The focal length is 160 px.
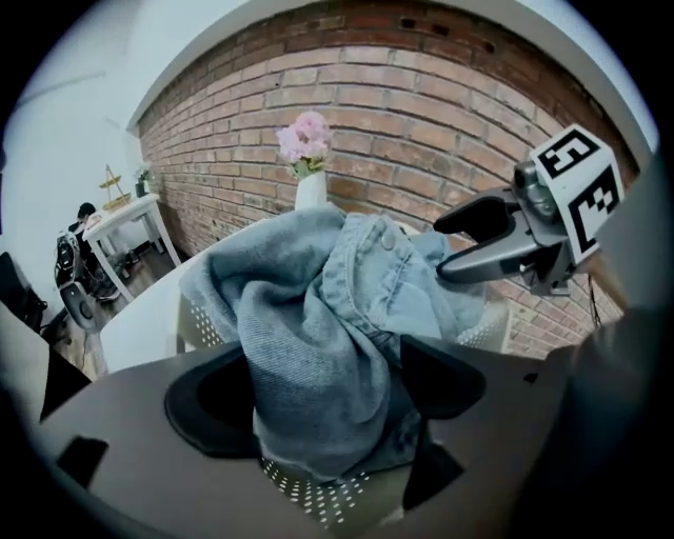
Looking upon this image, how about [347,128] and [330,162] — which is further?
[330,162]

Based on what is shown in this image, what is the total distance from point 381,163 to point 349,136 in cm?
11.0

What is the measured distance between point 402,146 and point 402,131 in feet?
0.12

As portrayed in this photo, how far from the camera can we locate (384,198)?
0.39 metres

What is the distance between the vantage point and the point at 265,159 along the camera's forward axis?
0.45 m

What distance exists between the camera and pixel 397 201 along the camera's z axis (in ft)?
1.27

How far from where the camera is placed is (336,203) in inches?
17.95

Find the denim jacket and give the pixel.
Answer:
(317, 306)

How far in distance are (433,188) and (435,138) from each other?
12.1 centimetres

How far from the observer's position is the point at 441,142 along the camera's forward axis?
0.27 meters

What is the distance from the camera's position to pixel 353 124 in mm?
316

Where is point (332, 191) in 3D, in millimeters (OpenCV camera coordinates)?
(-8, -221, 439)

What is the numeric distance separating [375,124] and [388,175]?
0.13m

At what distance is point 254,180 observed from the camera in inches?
20.36

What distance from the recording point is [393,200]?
38.9 cm

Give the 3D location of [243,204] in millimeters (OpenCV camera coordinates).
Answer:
(-392, -266, 604)

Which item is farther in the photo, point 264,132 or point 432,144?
point 264,132

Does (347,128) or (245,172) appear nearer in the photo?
(347,128)
